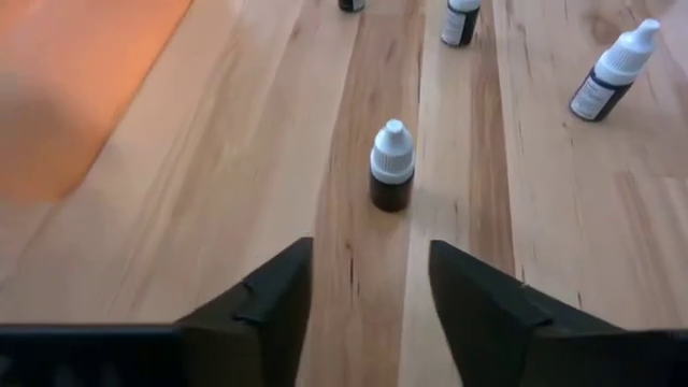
Camera-to-spot at column 246, row 106 range (m)? Answer in JSON.
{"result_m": 0.197}
Where along the depth axis is the spot at column 251, row 206, counting from the camera (m)? Answer in JSON.
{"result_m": 0.163}
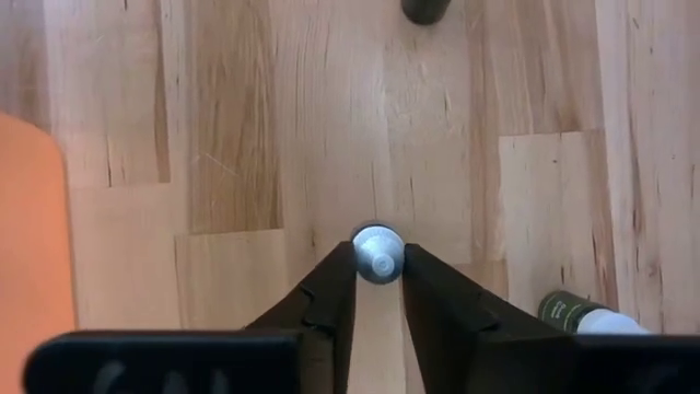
Camera-to-spot at column 403, row 153 range (m)? Answer in JSON.
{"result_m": 0.140}
Where along the depth axis is the spot at column 300, row 116, counting from the camera (m)? Answer in JSON.
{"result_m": 0.140}
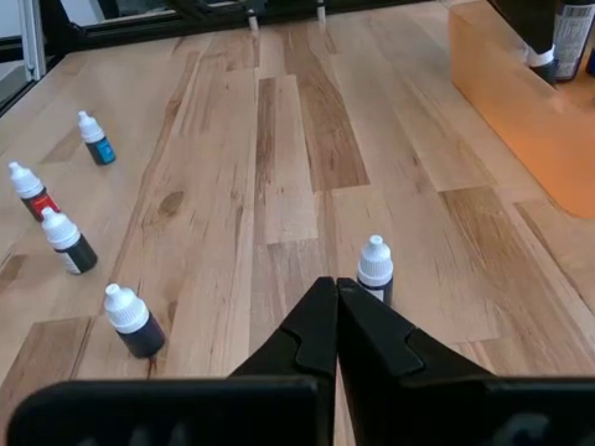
Camera-to-spot at column 492, row 43 range (m)? Answer in JSON.
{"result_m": 0.309}
Where along the depth axis is the spot at column 249, row 93, counting from the camera (m)? Answer in JSON.
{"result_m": 0.449}
